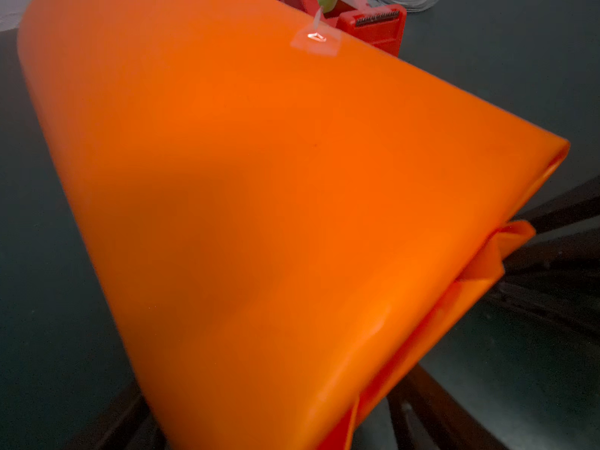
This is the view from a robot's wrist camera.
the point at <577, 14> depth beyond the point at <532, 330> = 176 mm
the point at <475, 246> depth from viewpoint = 70 mm
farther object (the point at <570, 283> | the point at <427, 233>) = the point at <570, 283>
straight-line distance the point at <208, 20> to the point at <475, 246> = 141 mm
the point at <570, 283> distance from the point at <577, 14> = 381 mm
